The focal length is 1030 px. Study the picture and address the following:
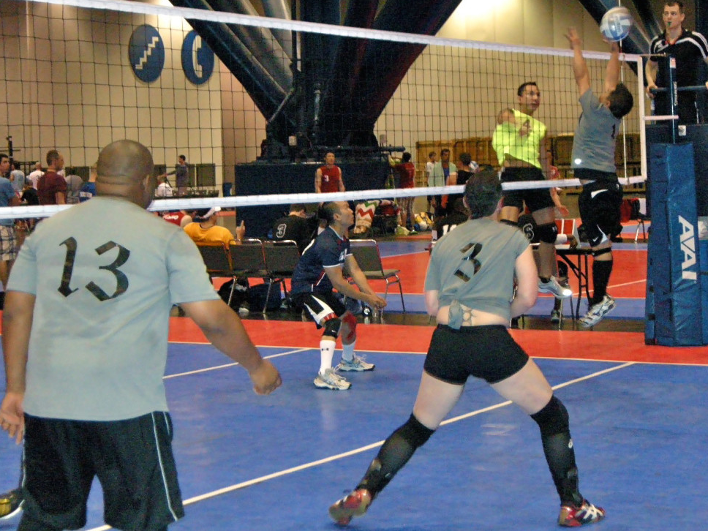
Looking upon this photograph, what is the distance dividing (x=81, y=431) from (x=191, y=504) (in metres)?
1.83

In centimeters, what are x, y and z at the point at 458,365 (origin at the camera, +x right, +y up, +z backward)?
(41, -40, -406)

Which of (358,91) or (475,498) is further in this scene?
(358,91)

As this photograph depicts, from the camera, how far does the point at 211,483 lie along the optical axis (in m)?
4.88

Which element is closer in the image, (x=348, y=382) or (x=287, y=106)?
(x=348, y=382)

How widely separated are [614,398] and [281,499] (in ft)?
9.34

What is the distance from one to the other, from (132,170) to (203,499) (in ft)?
6.91

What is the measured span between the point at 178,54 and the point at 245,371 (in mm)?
23393

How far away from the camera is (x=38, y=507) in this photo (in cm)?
286

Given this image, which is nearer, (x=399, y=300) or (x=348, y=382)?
(x=348, y=382)

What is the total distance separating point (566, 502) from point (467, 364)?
2.24 feet

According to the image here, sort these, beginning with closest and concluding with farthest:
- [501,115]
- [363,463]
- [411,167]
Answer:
[363,463] → [501,115] → [411,167]

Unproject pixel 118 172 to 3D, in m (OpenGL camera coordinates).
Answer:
(-0.68, 0.27, -2.96)

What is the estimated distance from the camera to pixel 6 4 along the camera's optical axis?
24702 mm

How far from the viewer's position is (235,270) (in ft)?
35.9

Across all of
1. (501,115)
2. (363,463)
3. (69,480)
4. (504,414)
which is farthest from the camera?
(501,115)

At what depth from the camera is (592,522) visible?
13.6ft

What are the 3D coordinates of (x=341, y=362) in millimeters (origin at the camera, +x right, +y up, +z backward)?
(-98, -739, -7816)

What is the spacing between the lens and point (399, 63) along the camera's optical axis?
56.9 ft

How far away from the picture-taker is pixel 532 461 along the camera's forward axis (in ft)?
16.8

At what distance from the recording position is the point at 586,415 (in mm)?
6127

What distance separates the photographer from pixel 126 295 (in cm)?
283

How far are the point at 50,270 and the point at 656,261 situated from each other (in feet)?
20.6
